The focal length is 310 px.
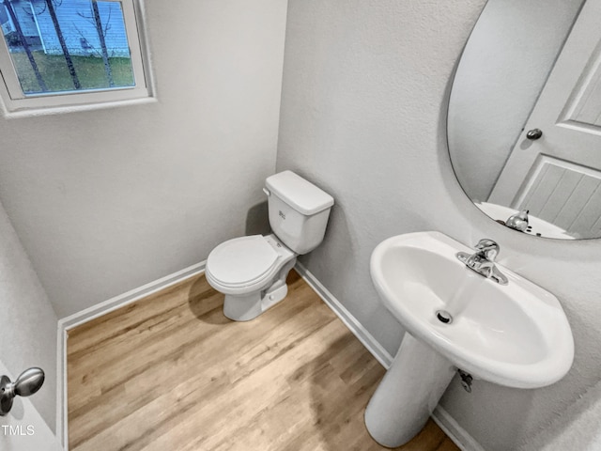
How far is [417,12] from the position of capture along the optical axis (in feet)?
3.33

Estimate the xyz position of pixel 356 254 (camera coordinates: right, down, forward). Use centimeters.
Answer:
(29, 15, 160)

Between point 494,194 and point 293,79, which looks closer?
point 494,194

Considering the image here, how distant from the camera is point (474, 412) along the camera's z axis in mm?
1241

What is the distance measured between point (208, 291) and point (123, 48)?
1.30 m

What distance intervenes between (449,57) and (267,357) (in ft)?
4.91

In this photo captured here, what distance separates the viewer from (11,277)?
41.6 inches

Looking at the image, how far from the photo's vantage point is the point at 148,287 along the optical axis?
1812 millimetres

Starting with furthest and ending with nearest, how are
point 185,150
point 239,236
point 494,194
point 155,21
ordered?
point 239,236 → point 185,150 → point 155,21 → point 494,194

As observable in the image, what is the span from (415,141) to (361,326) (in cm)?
104

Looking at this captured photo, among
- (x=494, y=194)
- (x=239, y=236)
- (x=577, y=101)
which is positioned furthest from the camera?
(x=239, y=236)

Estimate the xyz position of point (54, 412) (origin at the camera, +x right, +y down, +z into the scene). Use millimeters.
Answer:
(-945, 717, 1191)

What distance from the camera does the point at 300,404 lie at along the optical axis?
1.41m

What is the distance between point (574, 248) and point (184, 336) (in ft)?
5.47

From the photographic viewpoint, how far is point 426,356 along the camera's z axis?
41.7 inches

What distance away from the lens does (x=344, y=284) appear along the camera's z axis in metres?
1.76

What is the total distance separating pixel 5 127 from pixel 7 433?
1.03 m

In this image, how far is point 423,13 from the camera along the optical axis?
3.27 ft

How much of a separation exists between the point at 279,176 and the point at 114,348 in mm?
1219

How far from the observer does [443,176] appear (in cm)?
112

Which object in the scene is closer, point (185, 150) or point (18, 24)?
point (18, 24)

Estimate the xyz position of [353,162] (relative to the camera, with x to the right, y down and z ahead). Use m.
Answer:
(0.24, -0.29, 1.43)
